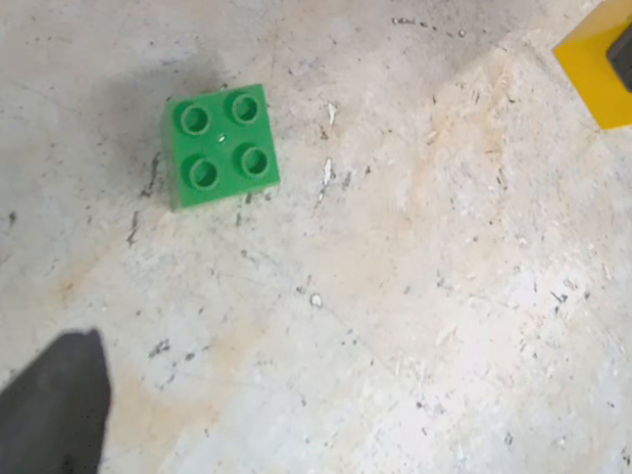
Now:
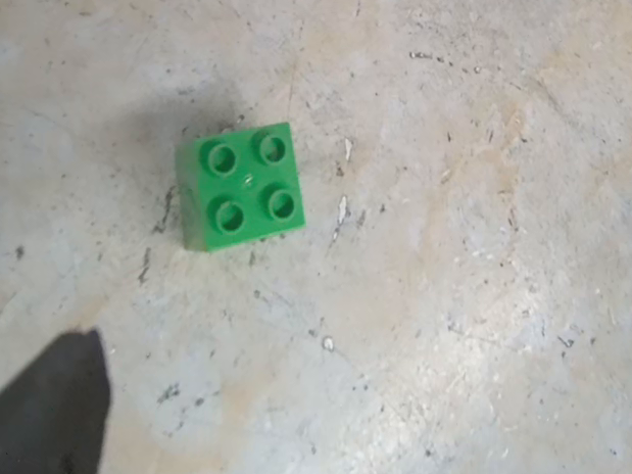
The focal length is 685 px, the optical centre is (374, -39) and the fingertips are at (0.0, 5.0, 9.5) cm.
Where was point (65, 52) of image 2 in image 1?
[51, 28]
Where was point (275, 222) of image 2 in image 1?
[249, 178]
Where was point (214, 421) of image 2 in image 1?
[205, 374]
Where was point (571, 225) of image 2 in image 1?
[562, 182]
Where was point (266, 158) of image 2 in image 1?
[239, 118]
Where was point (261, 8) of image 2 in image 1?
out of view
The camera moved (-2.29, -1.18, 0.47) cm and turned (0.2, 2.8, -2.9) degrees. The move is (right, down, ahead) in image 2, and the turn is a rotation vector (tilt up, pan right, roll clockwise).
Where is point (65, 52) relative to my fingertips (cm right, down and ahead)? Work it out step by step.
In image 1: (51, 28)
Lens distortion: small
Without the rotation = (51, 28) rotated by (-0.2, -2.8, 2.9) degrees = (6, 14)
Disparity in x = 6 − 65 = -59 px
Pixels from centre = 6 − 374 = -368 px
Depth = (focal length × move right − pixels from centre × move ahead) ÷ disparity = (685 × (-2.29) − (-368) × 0.47) ÷ (-59) = (-1568.65 − (-172.96)) ÷ (-59) = -1395.69 ÷ (-59) = 23.7 cm
Right of the camera = (x − centre x) × depth ÷ focal length = (65 − 374) × 23.7 ÷ 685 = -10.7 cm
Down from the camera = (y − centre y) × depth ÷ focal length = (52 − (-39)) × 23.7 ÷ 685 = 3.1 cm
From the fingertips = (right, down, depth) − fingertips = (-10.7, 3.1, 23.7) − (0.0, 5.0, 9.5) = (-10.7, -1.9, 14.2) cm
If I closed now, would that point be between the fingertips? no
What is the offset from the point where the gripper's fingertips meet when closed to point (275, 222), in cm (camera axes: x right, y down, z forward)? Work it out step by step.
In image 1: (249, 178)
Lens distortion: small
Without the rotation = (249, 178) rotated by (-0.2, -2.8, 2.9) degrees = (203, 175)
Disparity in x = 203 − 275 = -72 px
Pixels from centre = 203 − 374 = -171 px
Depth = (focal length × move right − pixels from centre × move ahead) ÷ disparity = (685 × (-2.29) − (-171) × 0.47) ÷ (-72) = (-1568.65 − (-80.37)) ÷ (-72) = -1488.28 ÷ (-72) = 20.7 cm
Right of the camera ≈ -3.0 cm
Down from the camera ≈ 7.4 cm
From the fingertips = (right, down, depth) − fingertips = (-3.0, 7.4, 20.7) − (0.0, 5.0, 9.5) = (-3.0, 2.4, 11.2) cm
If I closed now, would that point be between the fingertips? no
